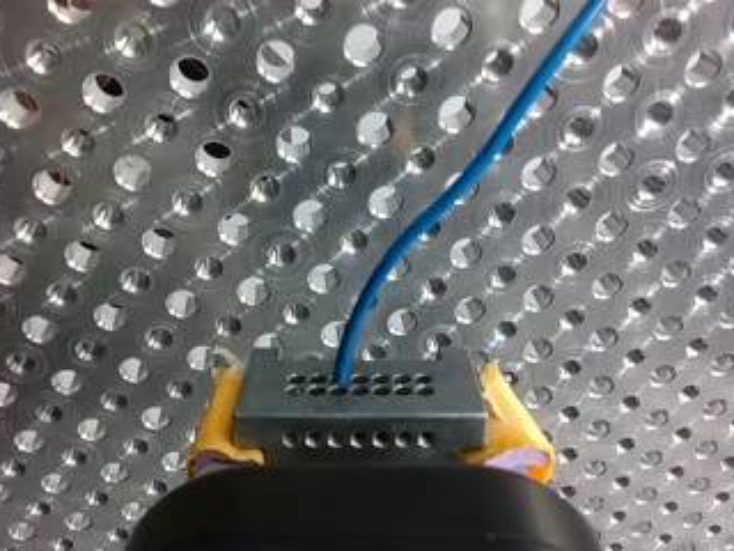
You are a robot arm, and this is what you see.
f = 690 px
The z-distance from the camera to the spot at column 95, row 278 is 18.6 centimetres.
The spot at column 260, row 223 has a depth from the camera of 18.3 centimetres.
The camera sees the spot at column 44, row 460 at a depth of 22.1 centimetres.
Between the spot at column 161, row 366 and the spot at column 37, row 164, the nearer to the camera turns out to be the spot at column 37, row 164.
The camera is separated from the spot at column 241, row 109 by 16.6 centimetres.
